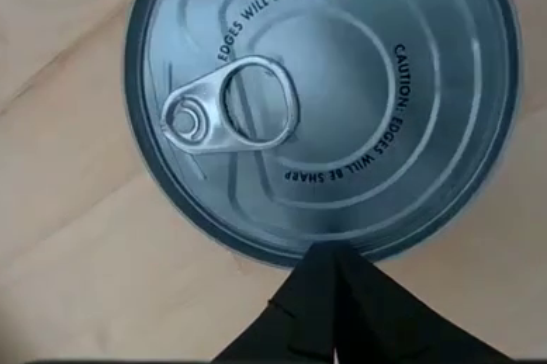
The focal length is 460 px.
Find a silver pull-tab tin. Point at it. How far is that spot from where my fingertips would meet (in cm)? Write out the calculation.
Where the fingertips would meet: at (328, 275), depth ≈ 11.0 cm
Silver pull-tab tin: at (317, 92), depth ≈ 11.7 cm
Forward = object depth - fingertip depth = 11.7 - 11.0 = 0.7 cm
Right of the fingertips ≈ -0.2 cm
Down from the fingertips ≈ -4.6 cm
Distance = sqrt(forward^2 + right^2 + down^2) = sqrt(0.7^2 + (-0.2)^2 + (-4.6)^2) = 4.7 cm
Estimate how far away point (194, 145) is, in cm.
12.7
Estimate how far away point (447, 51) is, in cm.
11.1
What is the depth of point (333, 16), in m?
0.112
